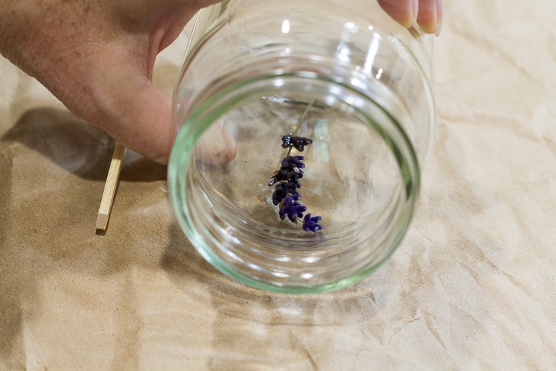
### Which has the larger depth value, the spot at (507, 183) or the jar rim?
spot at (507, 183)

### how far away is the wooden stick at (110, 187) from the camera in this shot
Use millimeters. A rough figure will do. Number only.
296

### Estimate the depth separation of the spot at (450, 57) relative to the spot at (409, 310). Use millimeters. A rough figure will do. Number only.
98

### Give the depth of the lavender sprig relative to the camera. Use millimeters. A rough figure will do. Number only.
290

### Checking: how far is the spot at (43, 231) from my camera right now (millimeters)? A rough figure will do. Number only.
288

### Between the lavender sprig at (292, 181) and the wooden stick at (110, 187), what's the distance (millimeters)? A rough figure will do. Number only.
64

